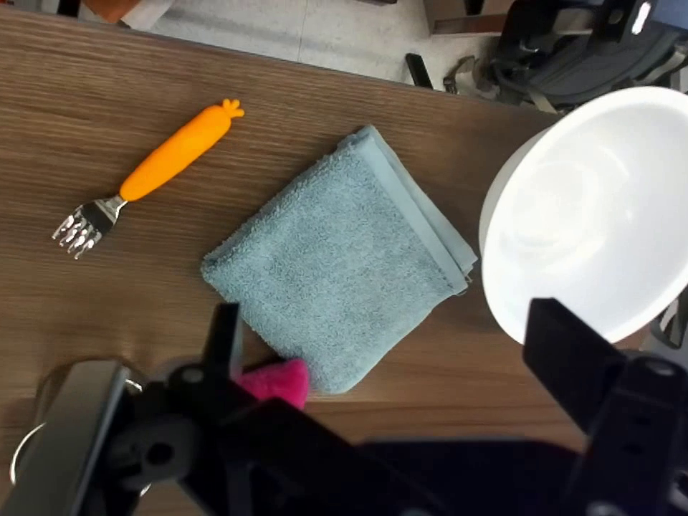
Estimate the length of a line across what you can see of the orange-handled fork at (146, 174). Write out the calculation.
Actual size ≈ 15.7 cm
Edges: (63, 246), (235, 99)
Apparent size = sqrt((235 - 63)^2 + (246 - 99)^2) = 226 px
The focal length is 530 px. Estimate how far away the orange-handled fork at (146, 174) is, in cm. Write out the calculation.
Depth = focal length * actual size / apparent size = 530 * 15.7 / 226 = 36.8 cm
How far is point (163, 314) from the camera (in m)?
0.414
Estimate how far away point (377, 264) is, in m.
0.424
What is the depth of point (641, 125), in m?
0.385
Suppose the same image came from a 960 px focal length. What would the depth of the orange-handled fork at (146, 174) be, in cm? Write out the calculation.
Depth = focal length * actual size / apparent size = 960 * 15.7 / 226 = 66.7 cm
